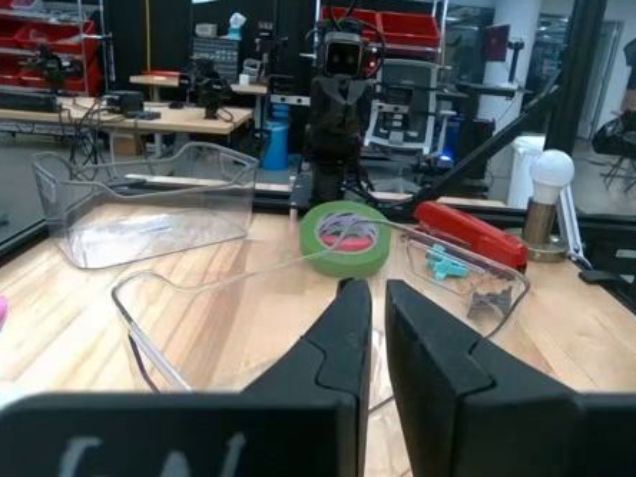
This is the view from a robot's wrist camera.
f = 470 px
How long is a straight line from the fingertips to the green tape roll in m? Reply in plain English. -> Approximately 0.437 meters.
